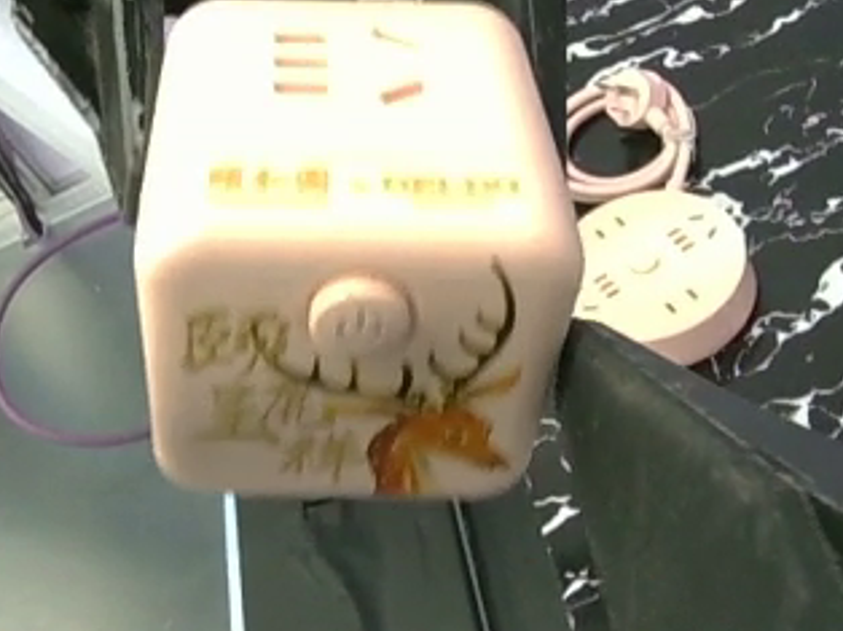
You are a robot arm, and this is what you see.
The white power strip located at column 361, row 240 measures 5.4cm across.
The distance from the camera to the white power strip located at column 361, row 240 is 12.5cm.
